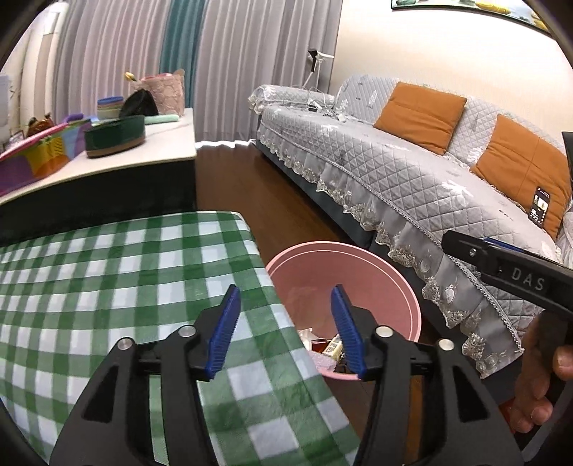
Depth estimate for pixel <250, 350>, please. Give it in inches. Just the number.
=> 7.2
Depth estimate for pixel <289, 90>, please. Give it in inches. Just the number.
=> 58.9
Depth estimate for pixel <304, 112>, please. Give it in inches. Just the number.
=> 49.1
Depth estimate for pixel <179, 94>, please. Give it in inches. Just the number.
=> 26.0
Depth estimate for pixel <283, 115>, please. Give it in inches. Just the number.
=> 46.1
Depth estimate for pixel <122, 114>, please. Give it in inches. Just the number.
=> 20.0
